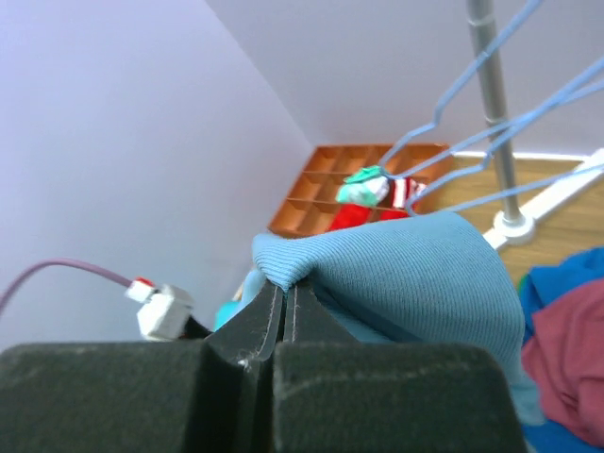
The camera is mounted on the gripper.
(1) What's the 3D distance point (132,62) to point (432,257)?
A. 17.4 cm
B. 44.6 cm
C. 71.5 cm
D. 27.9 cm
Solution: C
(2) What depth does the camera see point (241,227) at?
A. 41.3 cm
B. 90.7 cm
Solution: B
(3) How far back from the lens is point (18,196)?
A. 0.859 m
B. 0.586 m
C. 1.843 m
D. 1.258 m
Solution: B
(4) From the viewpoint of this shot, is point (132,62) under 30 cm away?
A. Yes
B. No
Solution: B
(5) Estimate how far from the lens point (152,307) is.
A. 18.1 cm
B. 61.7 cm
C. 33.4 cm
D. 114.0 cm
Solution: C
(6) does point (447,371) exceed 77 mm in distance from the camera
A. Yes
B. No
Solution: B
